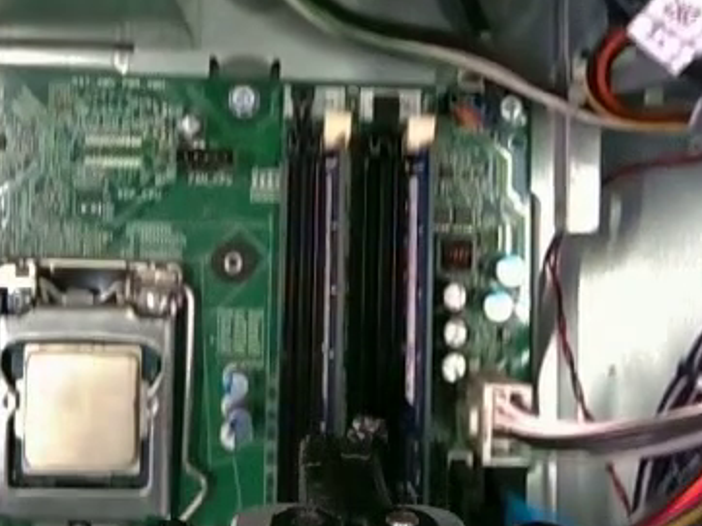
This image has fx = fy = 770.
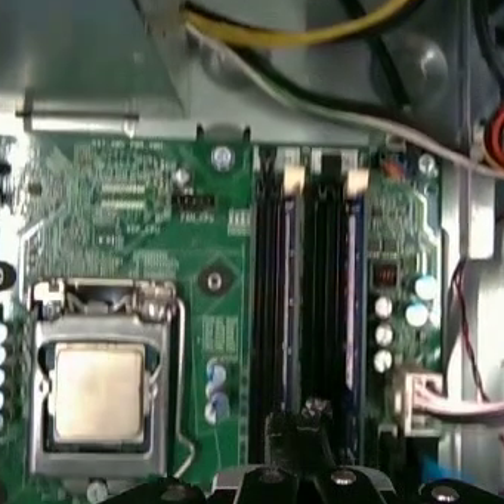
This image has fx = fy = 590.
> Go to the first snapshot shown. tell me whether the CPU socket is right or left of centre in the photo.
left
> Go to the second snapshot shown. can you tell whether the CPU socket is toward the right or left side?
left
